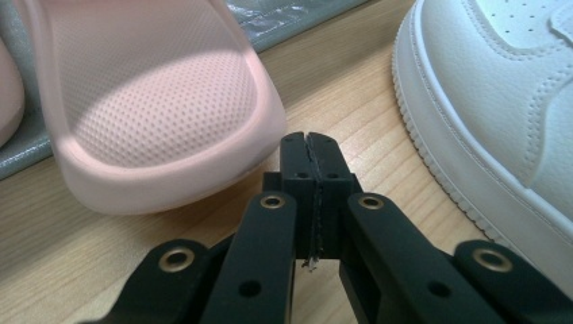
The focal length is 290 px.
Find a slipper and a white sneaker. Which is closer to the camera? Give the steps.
Slipper: at (164, 111), depth ≈ 9.8 cm
White sneaker: at (483, 69), depth ≈ 12.1 cm
Compare the depths: 9.8 < 12.1
Closer to the camera: slipper
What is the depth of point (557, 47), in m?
0.107
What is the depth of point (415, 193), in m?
0.141
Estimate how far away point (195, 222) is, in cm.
12.4
